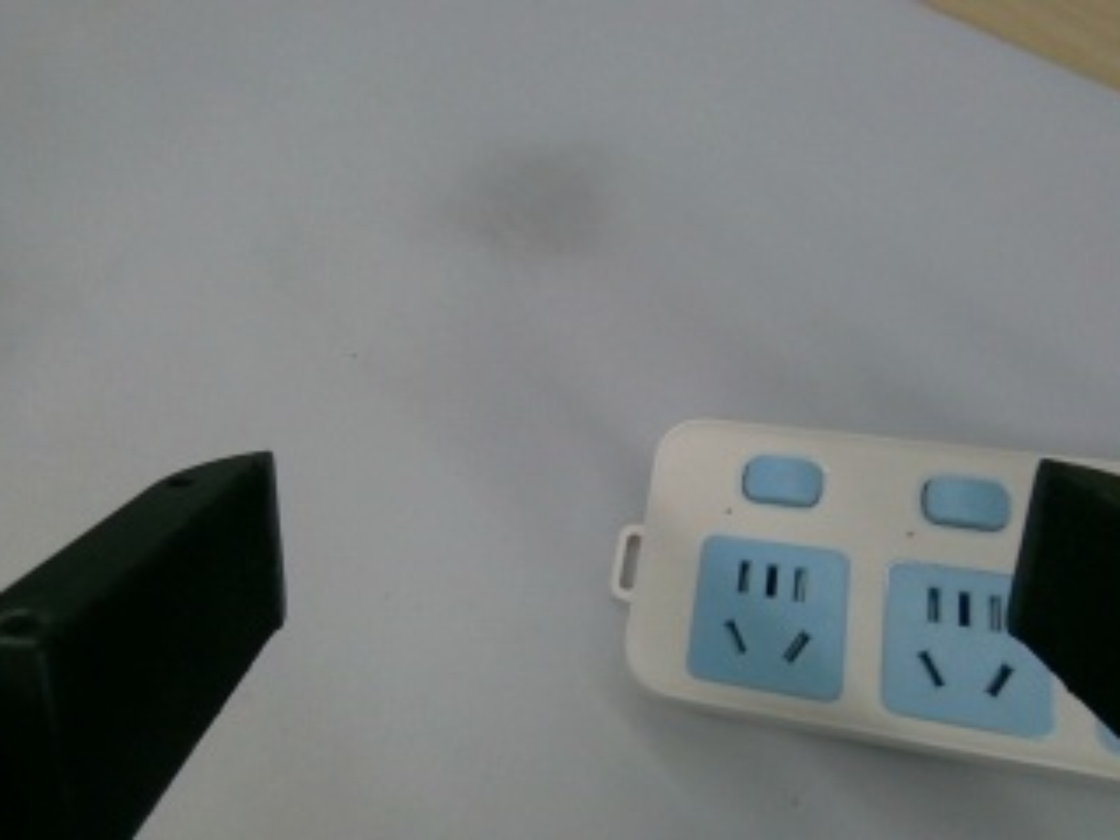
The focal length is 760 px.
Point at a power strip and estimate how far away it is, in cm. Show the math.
Pixel: (817, 561)
Edges: (876, 738), (926, 445)
Apparent size = √((926 − 876)² + (738 − 445)²) = 297 px
Real size ≈ 6.9 cm
Distance from the camera = focal length × real size ÷ apparent size = 760 × 6.9 ÷ 297 = 17.7 cm
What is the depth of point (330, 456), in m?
0.246
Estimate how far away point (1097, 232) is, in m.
0.231
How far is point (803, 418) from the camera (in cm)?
22.2
